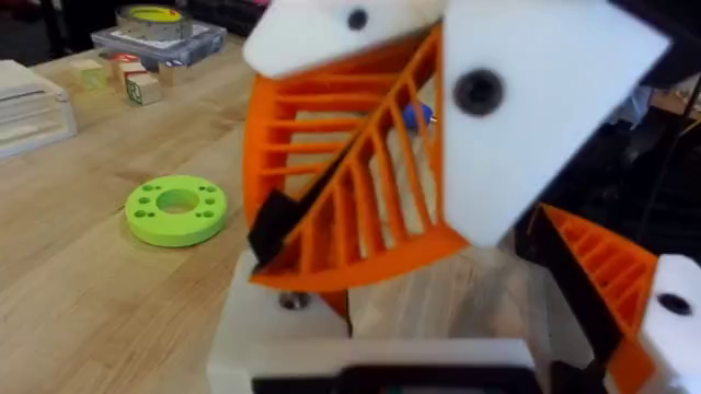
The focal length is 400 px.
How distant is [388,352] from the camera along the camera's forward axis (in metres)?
0.085

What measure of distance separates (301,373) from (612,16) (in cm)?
11.2

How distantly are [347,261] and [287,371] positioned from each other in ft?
0.118

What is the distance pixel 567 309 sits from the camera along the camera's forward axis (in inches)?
15.18

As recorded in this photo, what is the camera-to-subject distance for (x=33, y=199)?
14.52 inches

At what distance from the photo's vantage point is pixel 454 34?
0.105 metres

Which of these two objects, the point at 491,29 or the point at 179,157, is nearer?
the point at 491,29

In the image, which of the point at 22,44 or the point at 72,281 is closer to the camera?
the point at 72,281

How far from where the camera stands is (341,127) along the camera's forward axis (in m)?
0.127

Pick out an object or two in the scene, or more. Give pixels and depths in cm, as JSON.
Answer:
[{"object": "tape roll", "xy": [154, 16], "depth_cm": 64.9}]

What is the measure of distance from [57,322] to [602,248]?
0.344m

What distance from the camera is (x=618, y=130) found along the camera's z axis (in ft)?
1.158

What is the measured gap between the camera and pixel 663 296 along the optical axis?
0.171 metres

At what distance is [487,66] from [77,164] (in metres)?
0.450

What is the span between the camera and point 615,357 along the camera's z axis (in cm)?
16.9

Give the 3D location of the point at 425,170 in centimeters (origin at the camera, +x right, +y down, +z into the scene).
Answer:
(10.6, -4.2, 54.1)

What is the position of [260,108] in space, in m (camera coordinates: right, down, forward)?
(-0.029, -0.031, 0.134)

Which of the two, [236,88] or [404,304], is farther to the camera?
[236,88]
